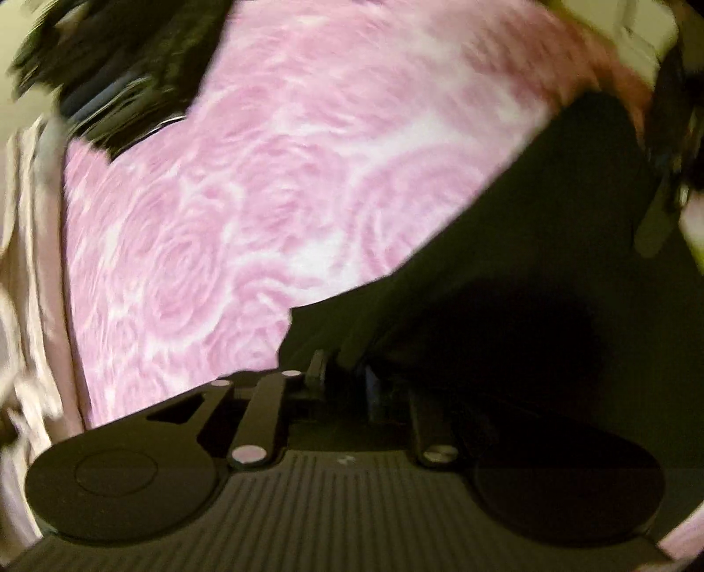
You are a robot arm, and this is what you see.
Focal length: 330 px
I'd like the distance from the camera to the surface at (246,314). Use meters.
It's about 0.244 meters away.
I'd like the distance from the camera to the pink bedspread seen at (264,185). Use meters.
It's about 0.264 meters away.
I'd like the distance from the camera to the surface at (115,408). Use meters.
It's about 0.273 meters away.
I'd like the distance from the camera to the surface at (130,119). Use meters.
It's about 0.342 meters away.
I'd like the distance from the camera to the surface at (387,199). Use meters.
It's about 0.227 meters away.
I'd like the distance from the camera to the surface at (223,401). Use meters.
It's about 0.084 meters away.
